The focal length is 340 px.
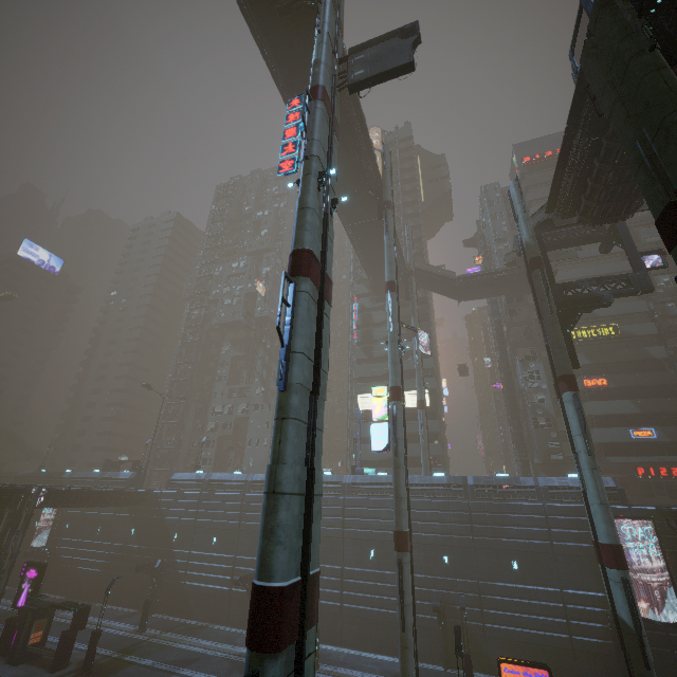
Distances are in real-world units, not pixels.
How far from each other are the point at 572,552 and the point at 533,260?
23.2 m

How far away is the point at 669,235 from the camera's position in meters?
8.98

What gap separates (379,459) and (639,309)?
37125 millimetres

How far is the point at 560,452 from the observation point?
1538 inches

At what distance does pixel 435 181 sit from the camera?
68688 millimetres

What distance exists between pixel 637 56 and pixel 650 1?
3.68 m

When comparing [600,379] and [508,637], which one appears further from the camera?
[600,379]

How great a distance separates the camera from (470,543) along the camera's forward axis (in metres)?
29.4

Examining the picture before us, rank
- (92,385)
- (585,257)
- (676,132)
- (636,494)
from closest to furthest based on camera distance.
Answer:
1. (676,132)
2. (636,494)
3. (585,257)
4. (92,385)

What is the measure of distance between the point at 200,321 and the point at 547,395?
61.4 meters

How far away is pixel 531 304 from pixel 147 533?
5868cm

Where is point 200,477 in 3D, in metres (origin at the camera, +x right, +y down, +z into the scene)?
(-17.05, 17.18, 41.81)

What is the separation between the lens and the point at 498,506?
29766 mm

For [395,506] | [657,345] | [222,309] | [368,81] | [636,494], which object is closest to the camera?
[368,81]

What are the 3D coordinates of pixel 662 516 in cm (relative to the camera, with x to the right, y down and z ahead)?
(2489, 1368, 2598)

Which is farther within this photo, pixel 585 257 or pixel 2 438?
pixel 2 438

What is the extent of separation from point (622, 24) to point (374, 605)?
1529 inches

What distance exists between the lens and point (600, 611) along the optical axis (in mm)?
25047

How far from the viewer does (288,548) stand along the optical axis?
24.8ft

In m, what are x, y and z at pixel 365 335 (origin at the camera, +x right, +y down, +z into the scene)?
(4.35, -0.43, 54.59)

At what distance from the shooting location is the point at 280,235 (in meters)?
75.5

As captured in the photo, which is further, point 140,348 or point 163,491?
point 140,348

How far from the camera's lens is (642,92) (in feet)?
31.1
